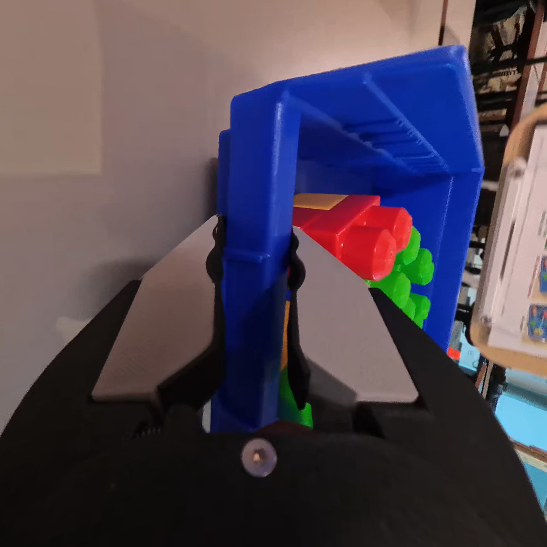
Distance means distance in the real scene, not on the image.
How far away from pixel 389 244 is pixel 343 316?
0.08 m

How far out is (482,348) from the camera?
17.96 inches

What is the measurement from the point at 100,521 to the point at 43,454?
0.063ft

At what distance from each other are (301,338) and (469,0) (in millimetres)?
688

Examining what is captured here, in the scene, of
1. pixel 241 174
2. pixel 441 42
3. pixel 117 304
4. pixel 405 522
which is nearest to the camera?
pixel 405 522

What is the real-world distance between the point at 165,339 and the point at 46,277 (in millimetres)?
91

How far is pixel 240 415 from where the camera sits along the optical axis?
5.51 inches

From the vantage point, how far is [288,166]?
0.367 ft

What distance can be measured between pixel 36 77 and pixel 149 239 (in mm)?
82

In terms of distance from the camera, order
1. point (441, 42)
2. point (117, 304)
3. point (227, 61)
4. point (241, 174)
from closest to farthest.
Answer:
point (117, 304) < point (241, 174) < point (227, 61) < point (441, 42)

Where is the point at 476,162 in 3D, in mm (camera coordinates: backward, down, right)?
(-254, -95, 169)

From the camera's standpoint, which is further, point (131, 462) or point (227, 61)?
point (227, 61)

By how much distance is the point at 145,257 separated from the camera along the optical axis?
6.28 inches

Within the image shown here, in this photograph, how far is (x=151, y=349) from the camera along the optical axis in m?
0.07

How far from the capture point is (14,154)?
0.11 meters

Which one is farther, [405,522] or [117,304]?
[117,304]

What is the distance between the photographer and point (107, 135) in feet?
0.43

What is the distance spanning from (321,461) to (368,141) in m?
0.16

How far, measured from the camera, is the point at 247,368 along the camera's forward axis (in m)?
0.13

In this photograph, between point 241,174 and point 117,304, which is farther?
point 241,174

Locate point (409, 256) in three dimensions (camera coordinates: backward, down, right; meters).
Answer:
(-0.209, -0.013, 0.093)

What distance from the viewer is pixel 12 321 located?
0.12 m

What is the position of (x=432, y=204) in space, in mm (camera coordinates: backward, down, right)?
(-310, -72, 161)
